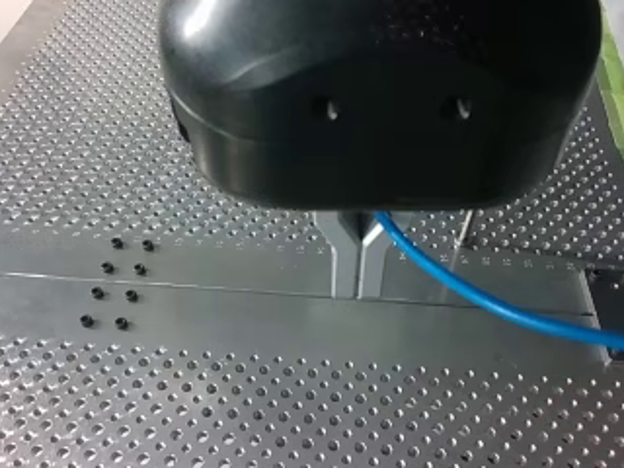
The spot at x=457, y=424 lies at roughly 45.8 cm from the camera.
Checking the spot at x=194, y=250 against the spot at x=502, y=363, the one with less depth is the spot at x=502, y=363.
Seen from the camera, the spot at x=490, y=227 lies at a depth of 60.1 cm.
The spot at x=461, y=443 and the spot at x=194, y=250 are 29.7 cm apart.
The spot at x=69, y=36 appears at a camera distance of 82.9 cm.
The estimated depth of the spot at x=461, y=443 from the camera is 44.8 cm.
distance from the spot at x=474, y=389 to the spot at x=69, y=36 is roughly 70.6 cm
